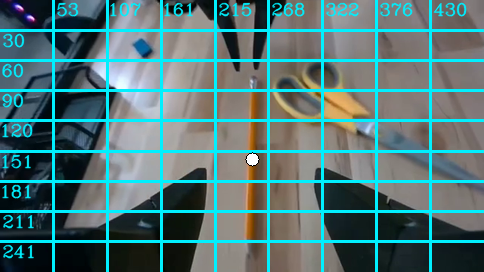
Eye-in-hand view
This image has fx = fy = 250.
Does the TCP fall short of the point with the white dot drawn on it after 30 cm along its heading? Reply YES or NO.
NO.
